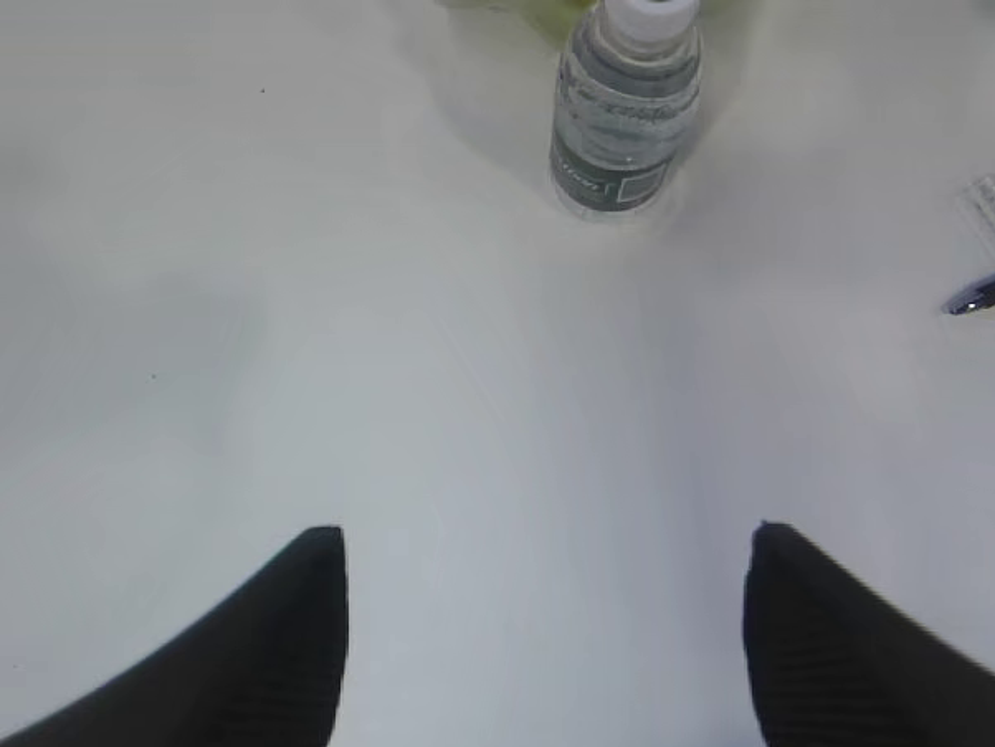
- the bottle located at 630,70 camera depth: 29.6cm
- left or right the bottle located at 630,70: Right
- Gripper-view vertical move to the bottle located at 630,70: Up
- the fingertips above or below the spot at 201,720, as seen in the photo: Above
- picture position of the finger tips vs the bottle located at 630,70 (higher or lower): Lower
